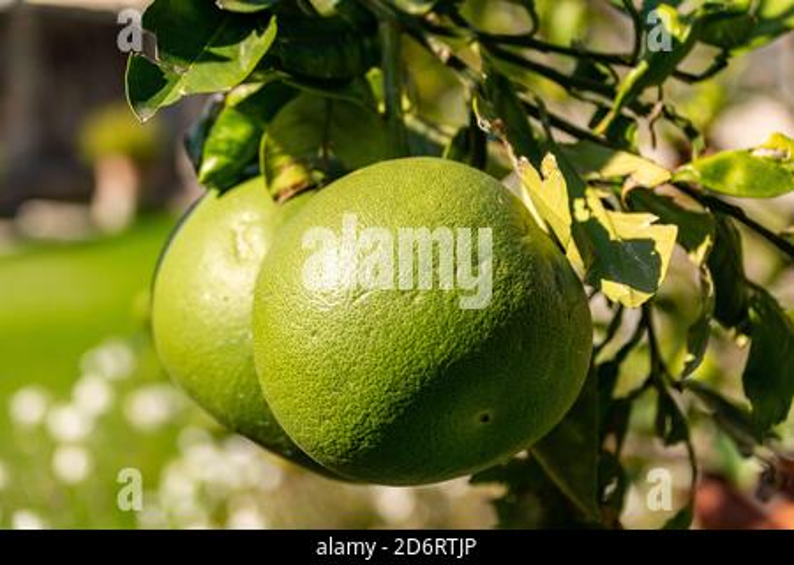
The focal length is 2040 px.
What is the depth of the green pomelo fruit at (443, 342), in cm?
69.2
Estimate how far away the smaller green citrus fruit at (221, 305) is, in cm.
79.0
